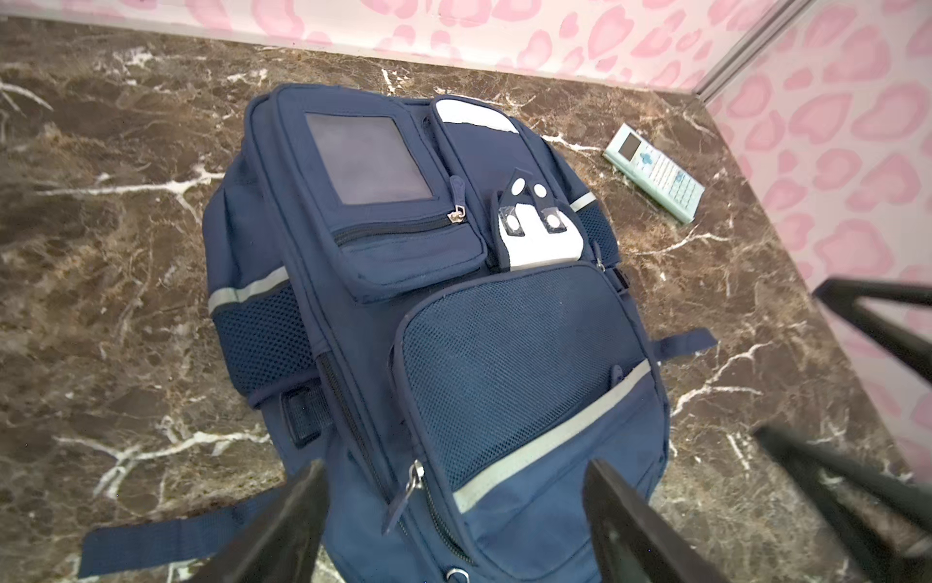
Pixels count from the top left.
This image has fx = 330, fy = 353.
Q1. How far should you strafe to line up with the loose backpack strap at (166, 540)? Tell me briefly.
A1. Close to 197 millimeters to the left.

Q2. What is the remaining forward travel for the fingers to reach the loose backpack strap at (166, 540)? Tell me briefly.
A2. 64 millimeters or so.

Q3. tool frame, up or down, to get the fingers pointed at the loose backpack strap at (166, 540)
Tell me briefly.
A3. Go down.

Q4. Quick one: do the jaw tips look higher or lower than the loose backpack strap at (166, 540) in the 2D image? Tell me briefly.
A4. In the 2D image, the jaw tips appear higher than the loose backpack strap at (166, 540).

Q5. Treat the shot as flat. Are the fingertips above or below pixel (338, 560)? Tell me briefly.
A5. The fingertips appear above pixel (338, 560) in the shot.

